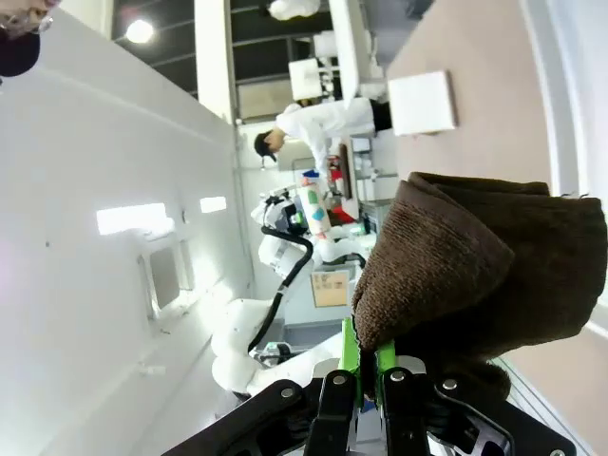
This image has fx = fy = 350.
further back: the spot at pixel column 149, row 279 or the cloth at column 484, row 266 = spot at pixel column 149, row 279
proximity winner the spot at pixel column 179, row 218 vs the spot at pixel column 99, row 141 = spot at pixel column 99, row 141
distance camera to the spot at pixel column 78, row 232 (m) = 1.9
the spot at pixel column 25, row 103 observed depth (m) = 1.4
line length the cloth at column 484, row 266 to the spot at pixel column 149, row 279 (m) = 3.0
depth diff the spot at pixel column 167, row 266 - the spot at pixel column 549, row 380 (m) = 2.8
